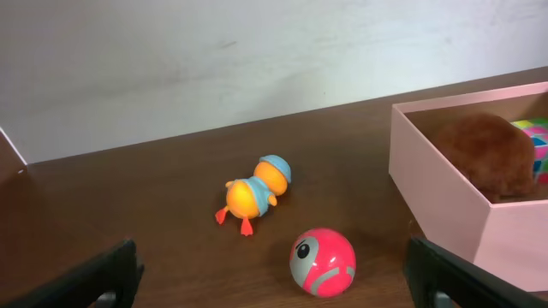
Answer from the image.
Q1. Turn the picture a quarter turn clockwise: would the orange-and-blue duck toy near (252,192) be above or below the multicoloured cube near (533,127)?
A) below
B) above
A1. B

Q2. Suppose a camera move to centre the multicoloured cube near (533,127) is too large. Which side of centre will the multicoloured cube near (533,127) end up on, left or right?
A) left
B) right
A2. A

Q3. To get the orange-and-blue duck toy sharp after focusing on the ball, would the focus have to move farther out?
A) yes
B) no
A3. A

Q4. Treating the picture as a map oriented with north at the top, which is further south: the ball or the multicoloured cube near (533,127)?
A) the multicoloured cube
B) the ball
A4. B

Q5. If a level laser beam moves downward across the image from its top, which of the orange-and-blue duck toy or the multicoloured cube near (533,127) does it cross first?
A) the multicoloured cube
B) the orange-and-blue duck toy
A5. A

